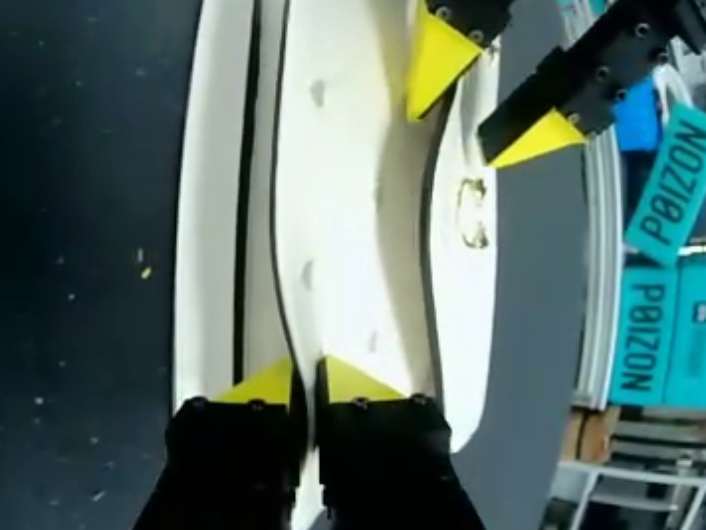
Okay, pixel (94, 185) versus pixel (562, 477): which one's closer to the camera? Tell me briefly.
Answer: Between pixel (94, 185) and pixel (562, 477), the one closer to the camera is pixel (94, 185).
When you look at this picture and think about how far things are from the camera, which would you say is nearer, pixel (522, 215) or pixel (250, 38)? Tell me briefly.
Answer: Measured from the camera, the closer of pixel (522, 215) and pixel (250, 38) is pixel (250, 38).
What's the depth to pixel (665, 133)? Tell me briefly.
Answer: Measured from the camera, pixel (665, 133) is 72.0 centimeters away.
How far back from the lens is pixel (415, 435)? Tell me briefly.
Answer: Pixel (415, 435) lies at roughly 8.3 centimeters from the camera.
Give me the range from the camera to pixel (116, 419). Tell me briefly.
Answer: The distance between the lens and pixel (116, 419) is 11.4 centimeters.
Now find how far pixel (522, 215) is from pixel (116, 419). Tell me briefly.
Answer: Straight-line distance, pixel (116, 419) to pixel (522, 215): 31.6 centimeters.
